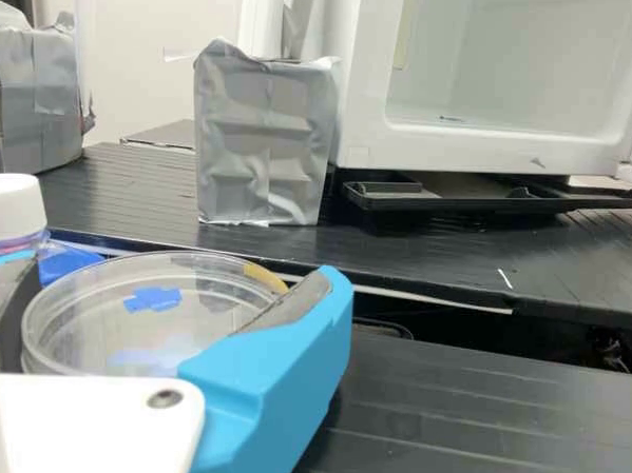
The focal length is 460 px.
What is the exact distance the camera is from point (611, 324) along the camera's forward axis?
0.261 meters

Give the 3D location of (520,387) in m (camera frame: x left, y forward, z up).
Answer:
(-0.078, 0.179, -0.058)

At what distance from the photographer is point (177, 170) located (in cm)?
45.8

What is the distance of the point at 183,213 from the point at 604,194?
1.364 ft

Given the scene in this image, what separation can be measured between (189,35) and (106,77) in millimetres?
222

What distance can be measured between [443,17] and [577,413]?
595 millimetres

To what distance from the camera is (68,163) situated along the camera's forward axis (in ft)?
1.442

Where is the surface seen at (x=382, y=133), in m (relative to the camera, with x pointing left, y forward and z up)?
(-0.051, 0.351, 0.079)

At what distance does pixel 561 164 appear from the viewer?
43.8cm

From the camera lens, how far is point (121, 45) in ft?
3.330

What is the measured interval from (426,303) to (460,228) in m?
0.116

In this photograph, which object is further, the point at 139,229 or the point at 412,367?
the point at 139,229

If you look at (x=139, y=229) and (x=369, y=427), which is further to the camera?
(x=139, y=229)

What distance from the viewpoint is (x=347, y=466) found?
136 millimetres

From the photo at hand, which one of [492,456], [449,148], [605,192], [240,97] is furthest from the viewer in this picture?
[605,192]

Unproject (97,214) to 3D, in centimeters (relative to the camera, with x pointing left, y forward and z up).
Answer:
(15.4, 32.6, 1.6)

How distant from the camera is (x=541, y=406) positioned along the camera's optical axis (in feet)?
0.555

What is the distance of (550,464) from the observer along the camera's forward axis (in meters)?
0.145

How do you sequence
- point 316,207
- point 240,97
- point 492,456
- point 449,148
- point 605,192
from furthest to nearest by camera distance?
point 605,192 > point 449,148 > point 316,207 > point 240,97 > point 492,456

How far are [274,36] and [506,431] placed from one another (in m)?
0.274

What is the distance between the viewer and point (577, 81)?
1.629ft

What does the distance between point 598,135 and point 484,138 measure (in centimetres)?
16.5

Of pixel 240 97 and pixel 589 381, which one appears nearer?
pixel 589 381
